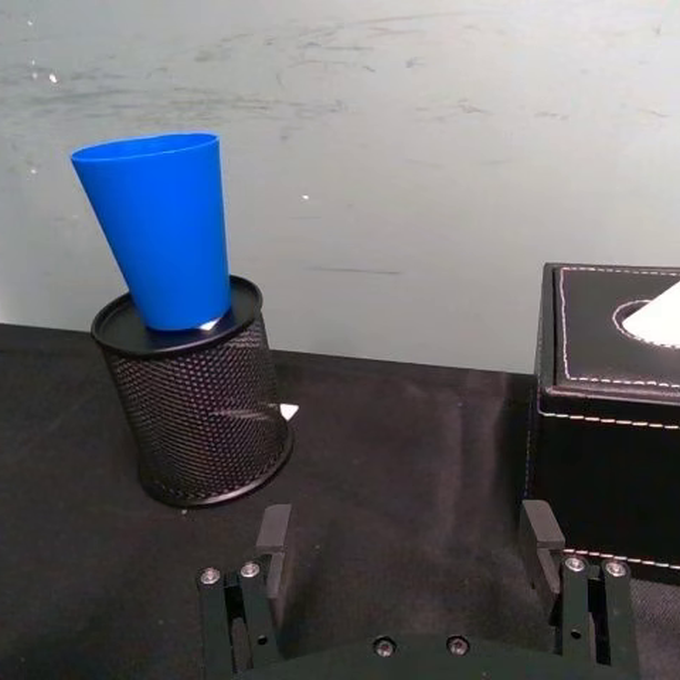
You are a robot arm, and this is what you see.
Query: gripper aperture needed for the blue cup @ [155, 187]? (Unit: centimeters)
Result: About 5.0 centimetres, judging by the image.
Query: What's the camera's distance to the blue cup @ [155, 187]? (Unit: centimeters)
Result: Its depth is about 22.5 centimetres.
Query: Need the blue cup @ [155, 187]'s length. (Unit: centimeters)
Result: Probably 9.3 centimetres.
